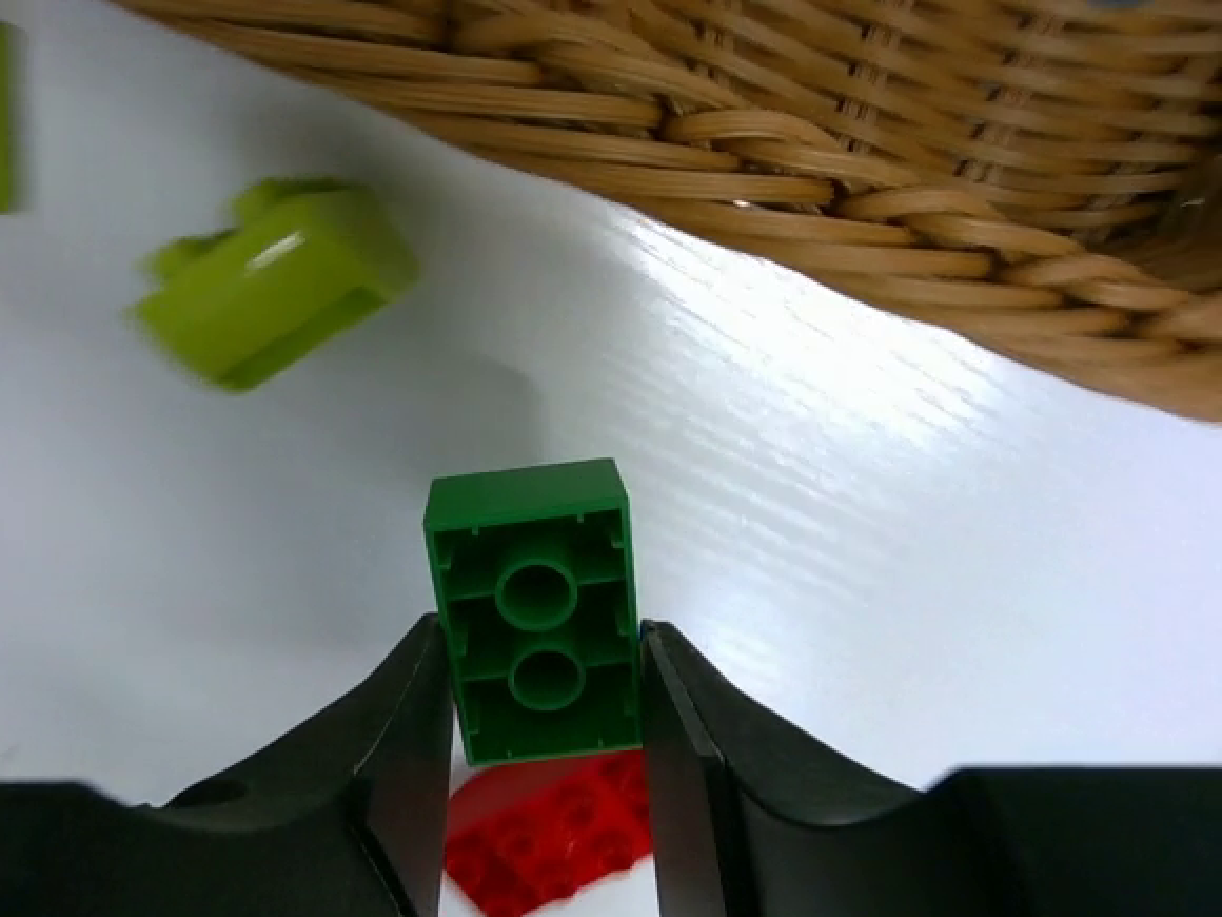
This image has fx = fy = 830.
Q: If the camera panned right, would the wicker tray at (934, 157)'s distance from the centre of the view grow?
A: no
Q: Which half, top or bottom, does the wicker tray at (934, 157) occupy after the frame is given a three-quarter turn clockwise?
A: top
